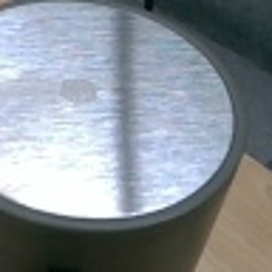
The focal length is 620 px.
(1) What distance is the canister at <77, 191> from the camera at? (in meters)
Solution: 0.093 m
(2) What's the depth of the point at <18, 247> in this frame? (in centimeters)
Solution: 9.3 cm
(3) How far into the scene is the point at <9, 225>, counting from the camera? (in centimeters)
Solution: 9.0 cm
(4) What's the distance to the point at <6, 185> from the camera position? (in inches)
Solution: 3.6 in
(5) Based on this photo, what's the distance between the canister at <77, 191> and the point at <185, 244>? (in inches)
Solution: 0.9 in
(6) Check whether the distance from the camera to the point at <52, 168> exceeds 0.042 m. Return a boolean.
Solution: true
